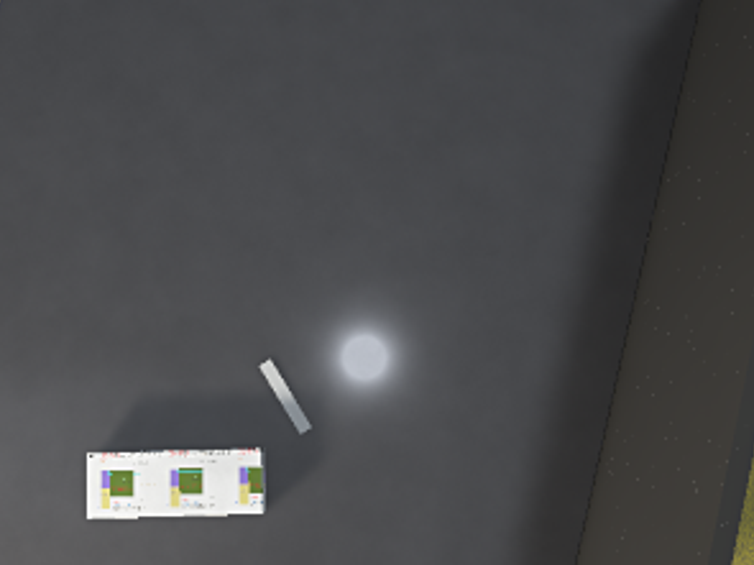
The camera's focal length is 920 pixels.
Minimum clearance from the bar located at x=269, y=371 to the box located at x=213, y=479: 0.048 meters
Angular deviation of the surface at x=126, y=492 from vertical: 90°
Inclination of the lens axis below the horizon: 79°
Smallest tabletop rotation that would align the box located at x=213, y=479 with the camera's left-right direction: 2°
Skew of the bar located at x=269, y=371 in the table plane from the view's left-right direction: 58°
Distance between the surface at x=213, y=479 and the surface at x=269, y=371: 0.157 meters
